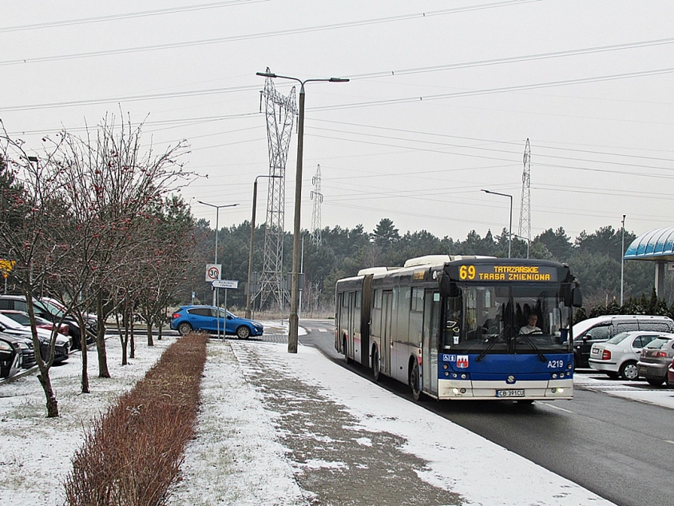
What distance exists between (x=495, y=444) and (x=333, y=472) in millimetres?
3512

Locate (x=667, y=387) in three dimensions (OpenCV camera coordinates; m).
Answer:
(9.33, 3.79, 22.43)

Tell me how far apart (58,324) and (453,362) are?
6.83m

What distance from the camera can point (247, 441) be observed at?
962 cm

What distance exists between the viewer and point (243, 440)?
380 inches

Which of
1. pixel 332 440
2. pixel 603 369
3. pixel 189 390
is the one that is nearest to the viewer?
pixel 332 440

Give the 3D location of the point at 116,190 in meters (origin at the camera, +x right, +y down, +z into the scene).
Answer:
(-4.56, -1.29, 16.55)

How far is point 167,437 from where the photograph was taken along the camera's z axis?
24.0 feet

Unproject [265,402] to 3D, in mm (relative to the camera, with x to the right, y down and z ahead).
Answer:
(-1253, 2618, 13964)

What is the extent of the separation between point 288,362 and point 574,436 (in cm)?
1286

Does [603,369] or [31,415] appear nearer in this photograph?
[31,415]

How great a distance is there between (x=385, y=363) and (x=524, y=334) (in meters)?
6.02

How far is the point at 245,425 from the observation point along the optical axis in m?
10.9

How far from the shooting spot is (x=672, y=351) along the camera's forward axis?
20.8 m

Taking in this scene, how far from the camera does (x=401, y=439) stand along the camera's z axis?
10.8 meters

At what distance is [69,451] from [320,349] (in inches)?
1001

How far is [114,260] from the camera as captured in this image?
51.4ft

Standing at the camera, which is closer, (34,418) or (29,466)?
(29,466)

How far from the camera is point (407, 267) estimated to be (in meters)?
19.3

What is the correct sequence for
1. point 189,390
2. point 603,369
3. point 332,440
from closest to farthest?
point 332,440 < point 189,390 < point 603,369

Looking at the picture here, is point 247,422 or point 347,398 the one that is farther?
point 347,398

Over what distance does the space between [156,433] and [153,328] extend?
42624 mm

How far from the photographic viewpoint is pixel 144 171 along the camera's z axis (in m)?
16.6
